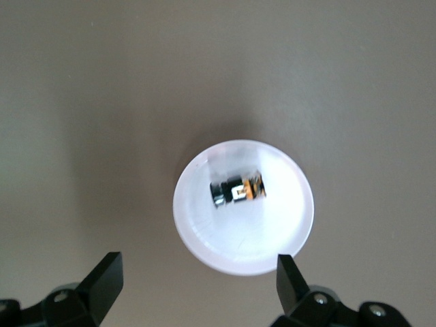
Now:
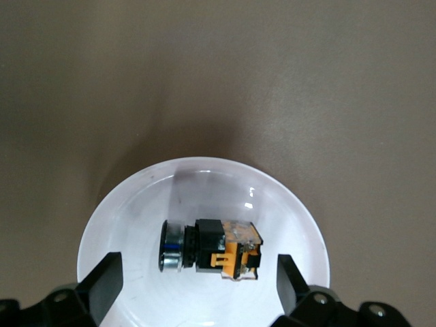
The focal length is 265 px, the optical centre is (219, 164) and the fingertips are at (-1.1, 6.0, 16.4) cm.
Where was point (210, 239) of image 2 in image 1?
[235, 184]
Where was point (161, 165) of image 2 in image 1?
[199, 156]
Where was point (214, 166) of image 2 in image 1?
[226, 147]
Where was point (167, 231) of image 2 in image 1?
[212, 188]
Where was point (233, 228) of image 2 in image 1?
[246, 175]
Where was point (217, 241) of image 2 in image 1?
[239, 183]
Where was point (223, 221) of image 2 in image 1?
[241, 174]
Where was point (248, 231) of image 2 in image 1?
[254, 174]
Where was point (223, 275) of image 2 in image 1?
[248, 199]
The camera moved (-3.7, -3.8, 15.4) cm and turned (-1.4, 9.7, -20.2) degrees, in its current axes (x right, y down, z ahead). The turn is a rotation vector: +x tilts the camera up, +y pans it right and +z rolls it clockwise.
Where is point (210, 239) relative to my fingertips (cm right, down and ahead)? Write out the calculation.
Match in image 1: (235, 184)
Lens distortion: small
With the camera's turn undone = (235, 184) rotated by (1.4, -9.7, 20.2) degrees = (184, 174)
Shift in y = 174 - 239 = -65 px
Pixels from centre = 174 - 164 = 10 px
Depth = (focal length · move down - pixels from centre · move ahead) / shift = (265 · (-3.8) - 10 · 15.4) / (-65) = (-1007 - 154) / (-65) = -1161 / (-65) = 17.9 cm
Right of the camera = (x - centre x) · depth / focal length = (210 - 219) · 17.9 / 265 = -0.6 cm
Down from the camera = (y - centre y) · depth / focal length = (239 - 164) · 17.9 / 265 = 5.1 cm
From the fingertips = (right, down, depth) - fingertips = (-0.6, 5.1, 17.9) - (-1.1, 6.0, 16.4) = (0.5, -0.9, 1.5) cm
Would the fingertips close on that exact spot? no
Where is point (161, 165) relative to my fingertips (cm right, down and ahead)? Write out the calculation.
Match in image 1: (199, 156)
Lens distortion: small
With the camera's turn undone = (199, 156) rotated by (1.4, -9.7, 20.2) degrees = (159, 135)
Shift in y = 135 - 165 = -30 px
Pixels from centre = 135 - 164 = -29 px
Depth = (focal length · move down - pixels from centre · move ahead) / shift = (265 · (-3.8) - (-29) · 15.4) / (-30) = (-1007 - (-446.6)) / (-30) = -560.4 / (-30) = 18.7 cm
Right of the camera = (x - centre x) · depth / focal length = (161 - 219) · 18.7 / 265 = -4.1 cm
Down from the camera = (y - centre y) · depth / focal length = (165 - 164) · 18.7 / 265 = 0.1 cm
From the fingertips = (right, down, depth) - fingertips = (-4.1, 0.1, 18.7) - (-1.1, 6.0, 16.4) = (-3.0, -5.9, 2.3) cm
Would the fingertips close on that exact spot? no
